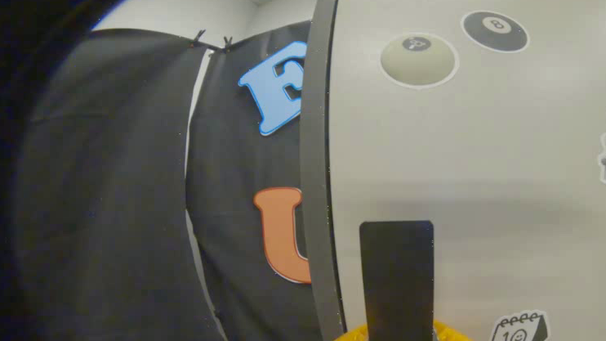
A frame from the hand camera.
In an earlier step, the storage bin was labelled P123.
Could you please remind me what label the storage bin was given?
It was labelled P123.
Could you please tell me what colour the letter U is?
The letter U is orange.
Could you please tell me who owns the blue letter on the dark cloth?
Sorry, I can't tell from the photo.
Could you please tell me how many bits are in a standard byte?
Eight bits.
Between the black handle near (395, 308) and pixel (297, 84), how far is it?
~939 mm
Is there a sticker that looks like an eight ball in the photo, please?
Yes, there is.
